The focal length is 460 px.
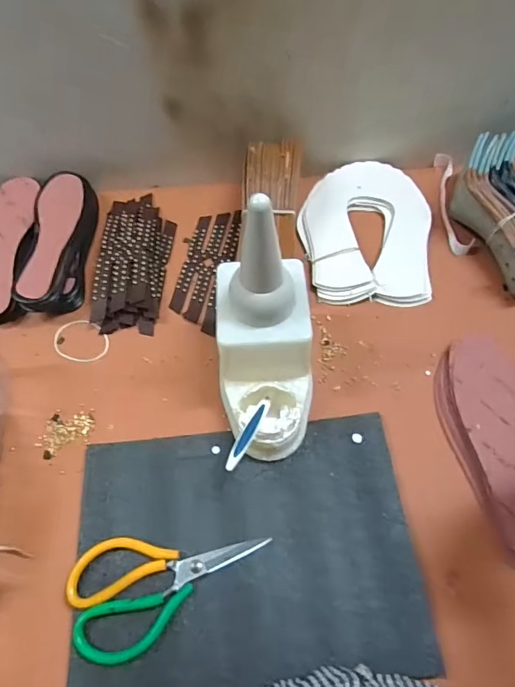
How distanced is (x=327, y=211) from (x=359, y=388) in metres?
0.28

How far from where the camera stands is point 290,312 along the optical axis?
480 millimetres

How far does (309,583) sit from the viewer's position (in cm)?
45.3

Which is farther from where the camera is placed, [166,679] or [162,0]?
[162,0]

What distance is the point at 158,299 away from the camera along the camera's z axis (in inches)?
24.41

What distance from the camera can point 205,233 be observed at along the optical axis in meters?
0.68

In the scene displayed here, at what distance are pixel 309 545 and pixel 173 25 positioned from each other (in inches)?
23.70

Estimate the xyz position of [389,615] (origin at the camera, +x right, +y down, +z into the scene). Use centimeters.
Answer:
(12.3, 25.4, 43.2)

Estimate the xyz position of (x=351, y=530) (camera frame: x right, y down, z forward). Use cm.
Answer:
(9.6, 19.2, 47.4)

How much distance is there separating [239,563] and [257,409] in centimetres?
15.4

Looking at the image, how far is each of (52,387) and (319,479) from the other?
1.113ft

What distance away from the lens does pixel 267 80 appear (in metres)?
0.61

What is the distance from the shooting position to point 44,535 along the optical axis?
0.48m

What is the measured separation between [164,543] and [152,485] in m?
0.06

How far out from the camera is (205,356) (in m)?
0.58

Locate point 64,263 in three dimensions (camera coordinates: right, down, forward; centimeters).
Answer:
(-25.3, -10.5, 60.7)

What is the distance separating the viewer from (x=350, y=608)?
1.443 ft

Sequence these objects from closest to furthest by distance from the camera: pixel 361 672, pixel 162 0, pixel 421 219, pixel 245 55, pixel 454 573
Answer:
pixel 361 672 → pixel 454 573 → pixel 162 0 → pixel 245 55 → pixel 421 219

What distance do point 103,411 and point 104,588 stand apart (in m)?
0.19

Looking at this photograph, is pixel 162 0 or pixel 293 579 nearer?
pixel 293 579

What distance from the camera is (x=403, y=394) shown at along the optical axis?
55.1 centimetres

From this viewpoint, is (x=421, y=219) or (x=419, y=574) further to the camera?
(x=421, y=219)

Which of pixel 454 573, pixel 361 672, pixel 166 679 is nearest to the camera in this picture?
pixel 361 672
